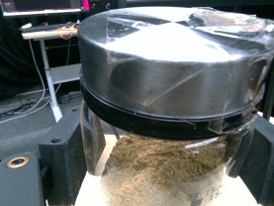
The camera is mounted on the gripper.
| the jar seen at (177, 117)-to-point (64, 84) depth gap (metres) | 2.23 |
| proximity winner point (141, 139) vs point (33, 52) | point (141, 139) |
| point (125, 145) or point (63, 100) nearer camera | point (125, 145) |
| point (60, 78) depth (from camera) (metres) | 2.02 |
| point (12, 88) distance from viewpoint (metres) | 2.11 |
